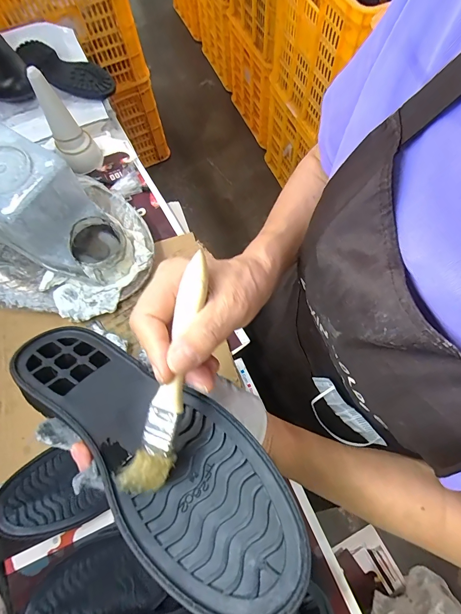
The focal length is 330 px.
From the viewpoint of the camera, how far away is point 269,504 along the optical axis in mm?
175

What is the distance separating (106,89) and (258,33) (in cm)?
87.2

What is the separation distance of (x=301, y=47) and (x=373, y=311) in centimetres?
105.7

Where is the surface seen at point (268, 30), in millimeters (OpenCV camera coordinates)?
(129, -932, 1101)

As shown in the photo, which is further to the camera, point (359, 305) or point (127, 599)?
point (127, 599)

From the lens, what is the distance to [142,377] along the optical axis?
24.9 cm

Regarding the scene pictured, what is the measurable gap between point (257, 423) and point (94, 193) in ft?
1.417

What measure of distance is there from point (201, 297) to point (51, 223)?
30.1cm

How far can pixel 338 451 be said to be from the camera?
0.878 ft

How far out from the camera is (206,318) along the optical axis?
19.1cm

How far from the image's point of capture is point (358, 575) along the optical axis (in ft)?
3.103

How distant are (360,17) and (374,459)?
0.904 meters

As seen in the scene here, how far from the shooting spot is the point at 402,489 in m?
0.252

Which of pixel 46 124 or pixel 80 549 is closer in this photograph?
pixel 80 549

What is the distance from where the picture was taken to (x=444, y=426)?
197 millimetres

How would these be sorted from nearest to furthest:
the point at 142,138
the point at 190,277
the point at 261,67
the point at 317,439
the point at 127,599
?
the point at 190,277 → the point at 317,439 → the point at 127,599 → the point at 261,67 → the point at 142,138

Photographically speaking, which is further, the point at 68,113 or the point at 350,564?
the point at 350,564

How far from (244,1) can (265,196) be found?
699 mm

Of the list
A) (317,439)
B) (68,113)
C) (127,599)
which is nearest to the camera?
(317,439)

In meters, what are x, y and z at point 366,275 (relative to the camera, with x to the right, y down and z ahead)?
(0.087, -0.021, 0.210)

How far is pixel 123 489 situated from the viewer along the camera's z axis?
193 mm

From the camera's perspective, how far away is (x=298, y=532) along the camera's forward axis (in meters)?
0.159

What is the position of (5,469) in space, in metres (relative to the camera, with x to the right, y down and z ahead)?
(-0.258, 0.187, 0.375)
